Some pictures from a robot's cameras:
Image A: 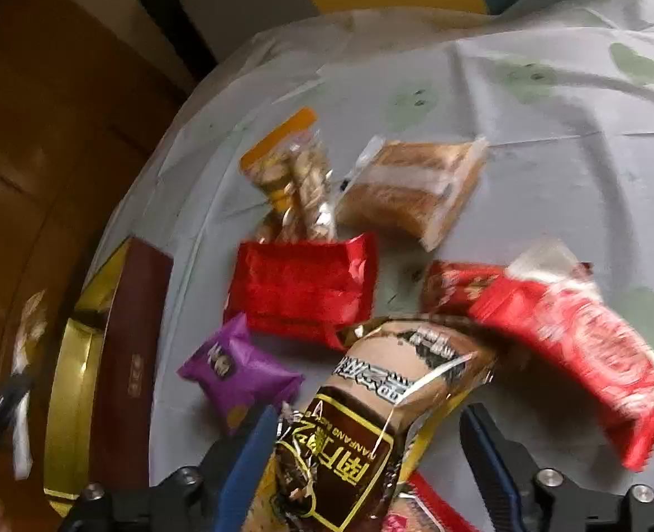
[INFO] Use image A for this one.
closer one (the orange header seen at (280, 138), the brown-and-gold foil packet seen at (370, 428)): The brown-and-gold foil packet
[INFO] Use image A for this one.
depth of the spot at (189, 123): 0.566 m
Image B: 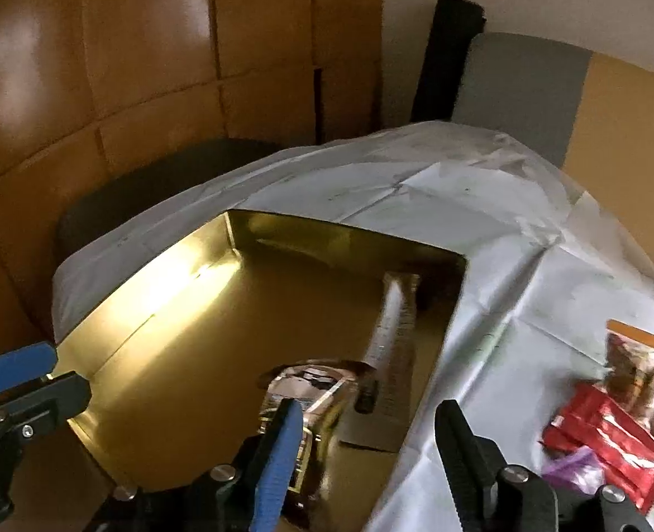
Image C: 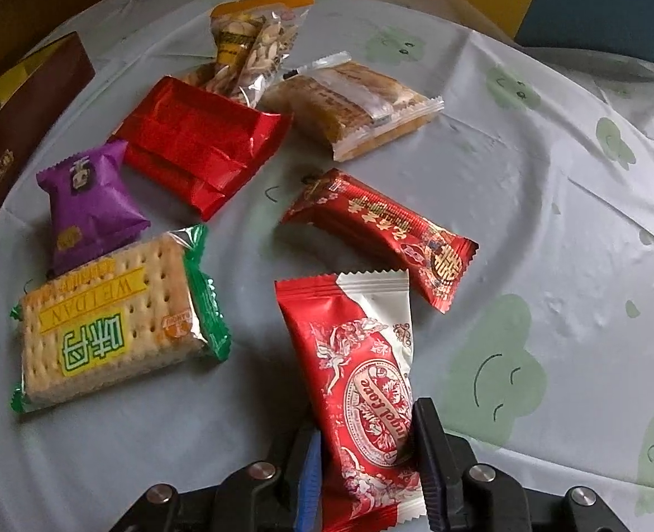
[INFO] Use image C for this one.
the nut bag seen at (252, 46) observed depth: 0.165 m
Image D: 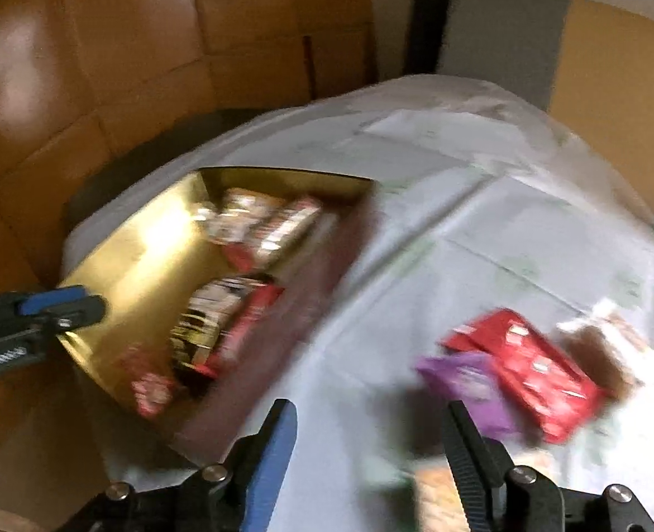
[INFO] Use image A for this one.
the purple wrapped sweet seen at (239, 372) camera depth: 0.172 m
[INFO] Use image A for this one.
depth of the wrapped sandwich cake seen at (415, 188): 0.171 m
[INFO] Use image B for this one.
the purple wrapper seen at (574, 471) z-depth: 0.138 m
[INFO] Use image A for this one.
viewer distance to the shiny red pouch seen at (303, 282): 0.187 m
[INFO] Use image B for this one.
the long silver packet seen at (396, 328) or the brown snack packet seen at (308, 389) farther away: The long silver packet
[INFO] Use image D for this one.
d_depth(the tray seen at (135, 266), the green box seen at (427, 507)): 0.238 m
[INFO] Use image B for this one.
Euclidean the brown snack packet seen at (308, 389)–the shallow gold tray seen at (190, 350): 0.134 m
